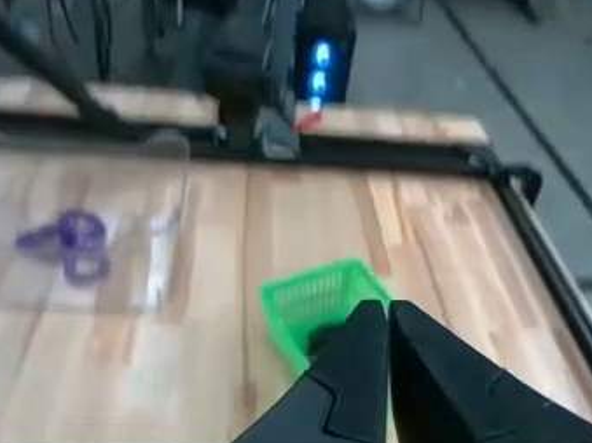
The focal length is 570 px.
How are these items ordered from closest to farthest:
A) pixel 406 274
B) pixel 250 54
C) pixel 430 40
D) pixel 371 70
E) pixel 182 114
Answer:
pixel 406 274
pixel 250 54
pixel 182 114
pixel 371 70
pixel 430 40

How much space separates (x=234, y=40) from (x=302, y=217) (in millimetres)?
227

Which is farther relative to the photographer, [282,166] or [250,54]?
[282,166]

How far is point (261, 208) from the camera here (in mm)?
710

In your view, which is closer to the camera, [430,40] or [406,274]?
[406,274]

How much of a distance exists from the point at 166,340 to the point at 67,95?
344mm

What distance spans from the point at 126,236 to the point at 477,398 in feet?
2.013

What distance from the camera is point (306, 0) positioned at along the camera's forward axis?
239.1 cm

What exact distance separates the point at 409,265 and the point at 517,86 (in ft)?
10.041

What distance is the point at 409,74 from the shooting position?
3284 mm

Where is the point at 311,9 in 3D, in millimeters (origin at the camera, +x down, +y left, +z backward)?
(-862, -69, -2331)

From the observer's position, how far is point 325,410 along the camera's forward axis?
0.065 m

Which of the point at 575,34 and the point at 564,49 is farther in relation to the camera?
the point at 575,34

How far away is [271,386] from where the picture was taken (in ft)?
1.665

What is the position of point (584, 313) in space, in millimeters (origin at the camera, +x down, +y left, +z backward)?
(101, -318, -599)

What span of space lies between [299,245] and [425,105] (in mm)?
2493

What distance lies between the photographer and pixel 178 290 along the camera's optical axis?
0.590 m

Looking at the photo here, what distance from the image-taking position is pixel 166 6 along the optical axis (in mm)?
2739

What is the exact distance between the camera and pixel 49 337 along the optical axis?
52.7 centimetres

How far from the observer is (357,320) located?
0.096 meters

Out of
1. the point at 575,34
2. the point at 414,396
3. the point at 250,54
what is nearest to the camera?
the point at 414,396

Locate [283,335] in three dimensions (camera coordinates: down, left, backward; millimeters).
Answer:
(99, 9, -491)

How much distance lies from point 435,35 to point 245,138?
346.2 cm
